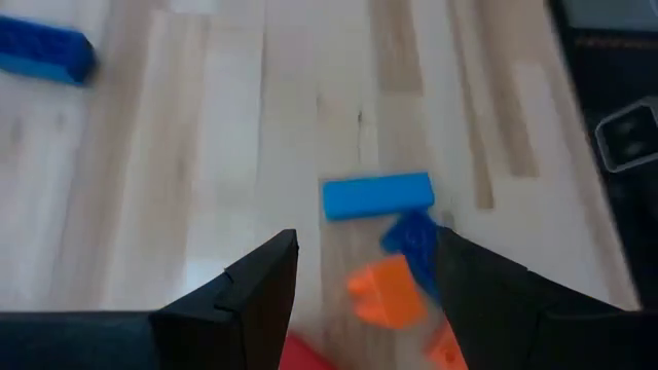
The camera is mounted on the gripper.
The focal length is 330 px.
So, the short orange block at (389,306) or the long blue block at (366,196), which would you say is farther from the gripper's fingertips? The long blue block
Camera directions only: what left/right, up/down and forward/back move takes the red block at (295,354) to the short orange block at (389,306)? 4.6 cm right, then 3.2 cm up, then 1.9 cm back
